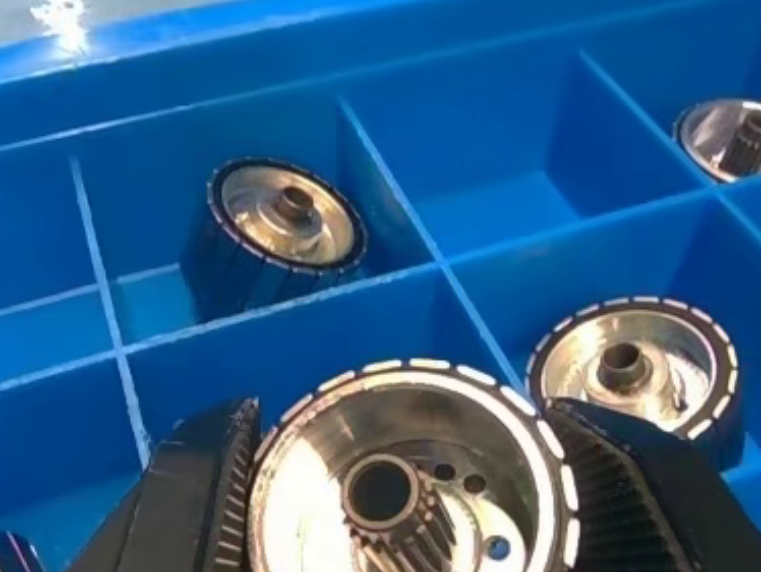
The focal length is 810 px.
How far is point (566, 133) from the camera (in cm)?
19.3
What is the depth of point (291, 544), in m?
0.09
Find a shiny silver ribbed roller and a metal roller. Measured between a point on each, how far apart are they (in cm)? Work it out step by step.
Shiny silver ribbed roller: pixel (275, 237), depth: about 15.7 cm
Metal roller: pixel (412, 507), depth: about 8.9 cm
Offset across the image: about 4.2 cm
Depth offset = 15.7 - 8.9 = 6.8 cm
Distance = sqrt(offset across the image^2 + depth offset^2) = sqrt(4.2^2 + 6.8^2) = 8.0 cm
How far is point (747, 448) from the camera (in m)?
0.16
